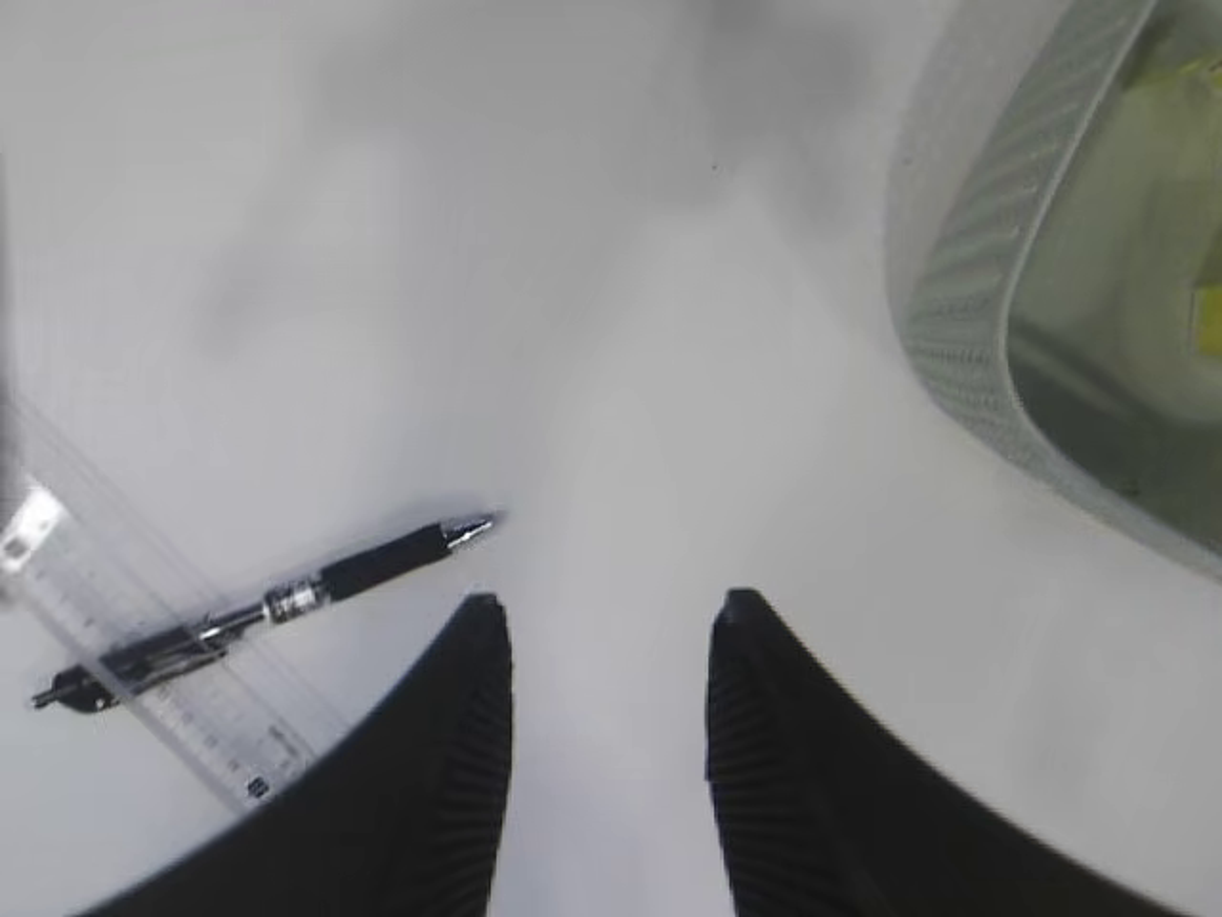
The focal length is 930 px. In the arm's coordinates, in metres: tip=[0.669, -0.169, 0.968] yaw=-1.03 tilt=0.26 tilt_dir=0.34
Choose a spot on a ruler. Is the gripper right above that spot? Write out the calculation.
Ruler: at (136, 642)
Spot straight below the gripper: (564, 407)
Error right in the image ≈ -0.129 m
Error up in the image ≈ -0.069 m
Image right, in the arm's axes = (cos(yaw), sin(yaw)) = (cos(-1.03), sin(-1.03)) = (0.515, -0.857)
Image up, in the arm's axes = (-sin(yaw), cos(yaw)) = (0.857, 0.515)
Move = error right · image right + error up · image up = -0.129 · (0.515, -0.857) + (-0.069) · (0.857, 0.515) = (-0.126, 0.075) m
Goal = tip + move = (0.669, -0.169) + (-0.126, 0.075) = (0.543, -0.094) m
Length of the move = √((-0.126)² + 0.075²) = 0.147 m
Lined up (within 0.02 m)? 0.147 ≥ 0.02, so no
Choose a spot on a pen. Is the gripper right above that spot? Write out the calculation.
Pen: at (361, 570)
Spot straight below the gripper: (564, 407)
Error right in the image ≈ -0.061 m
Error up in the image ≈ -0.046 m
Image right, in the arm's axes = (cos(yaw), sin(yaw)) = (cos(-1.03), sin(-1.03)) = (0.515, -0.857)
Image up, in the arm's axes = (-sin(yaw), cos(yaw)) = (0.857, 0.515)
Move = error right · image right + error up · image up = -0.061 · (0.515, -0.857) + (-0.046) · (0.857, 0.515) = (-0.071, 0.029) m
Goal = tip + move = (0.669, -0.169) + (-0.071, 0.029) = (0.598, -0.140) m
Length of the move = √((-0.071)² + 0.029²) = 0.077 m
Lined up (within 0.02 m)? 0.077 ≥ 0.02, so no
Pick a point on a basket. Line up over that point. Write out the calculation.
Basket: at (993, 287)
Spot straight below the gripper: (564, 407)
Error right in the image ≈ 0.096 m
Error up in the image ≈ 0.039 m
Image right, in the arm's axes = (cos(yaw), sin(yaw)) = (cos(-1.03), sin(-1.03)) = (0.515, -0.857)
Image up, in the arm's axes = (-sin(yaw), cos(yaw)) = (0.857, 0.515)
Move = error right · image right + error up · image up = 0.096 · (0.515, -0.857) + 0.039 · (0.857, 0.515) = (0.083, -0.062) m
Goal = tip + move = (0.669, -0.169) + (0.083, -0.062) = (0.752, -0.231) m
Length of the move = √(0.083² + (-0.062)²) = 0.104 m
Already lined up (within 0.02 m)? 0.104 ≥ 0.02, so no
